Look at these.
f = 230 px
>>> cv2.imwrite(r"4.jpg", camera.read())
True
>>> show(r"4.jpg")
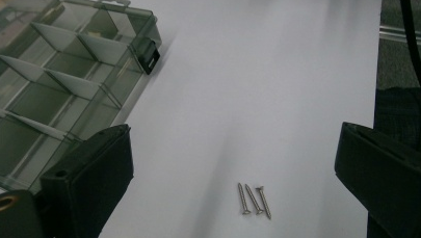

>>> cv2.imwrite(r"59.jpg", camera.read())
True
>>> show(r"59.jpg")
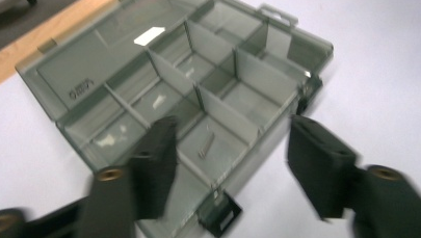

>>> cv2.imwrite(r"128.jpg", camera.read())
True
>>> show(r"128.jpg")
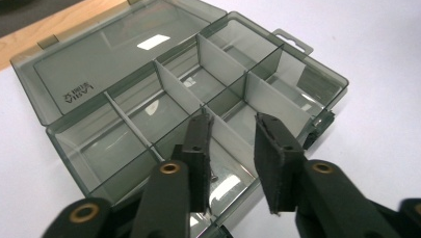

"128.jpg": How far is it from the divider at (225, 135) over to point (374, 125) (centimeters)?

14.0 centimetres

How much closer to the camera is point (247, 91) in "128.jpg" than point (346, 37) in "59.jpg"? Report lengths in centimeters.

3.6 centimetres

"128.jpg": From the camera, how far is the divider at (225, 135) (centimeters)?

16.9 centimetres

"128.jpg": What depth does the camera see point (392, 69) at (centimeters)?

23.4 centimetres

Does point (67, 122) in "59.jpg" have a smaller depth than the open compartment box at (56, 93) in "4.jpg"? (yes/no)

Yes

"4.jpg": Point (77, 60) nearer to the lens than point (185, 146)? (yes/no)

No

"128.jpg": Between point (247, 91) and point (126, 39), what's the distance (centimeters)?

15.7 centimetres

